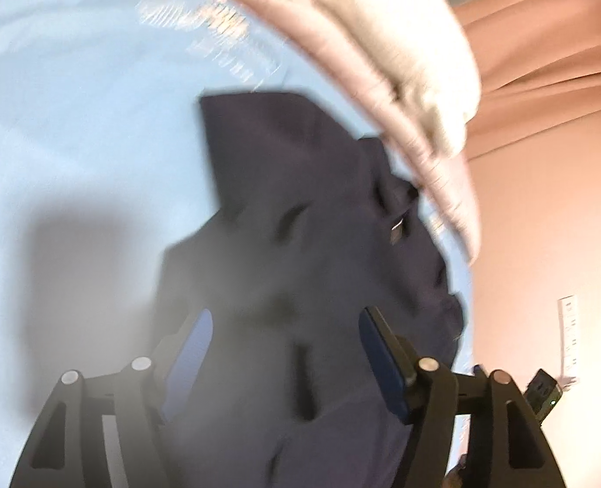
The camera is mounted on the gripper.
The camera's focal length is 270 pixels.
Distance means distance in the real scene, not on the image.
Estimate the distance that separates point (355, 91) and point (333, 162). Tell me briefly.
About 19.1 cm, straight-line.
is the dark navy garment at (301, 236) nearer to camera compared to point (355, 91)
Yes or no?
yes
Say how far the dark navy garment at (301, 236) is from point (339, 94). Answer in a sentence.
I'd say 27.6 cm.
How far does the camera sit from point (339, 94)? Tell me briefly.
34.8 cm.
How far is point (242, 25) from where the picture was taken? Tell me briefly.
23.6 cm, roughly.
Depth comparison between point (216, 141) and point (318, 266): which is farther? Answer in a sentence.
It's point (318, 266).
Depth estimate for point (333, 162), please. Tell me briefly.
About 24.7 cm from the camera.
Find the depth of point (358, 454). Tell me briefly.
18.4 cm.
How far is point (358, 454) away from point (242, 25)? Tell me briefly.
Just about 47.2 cm.
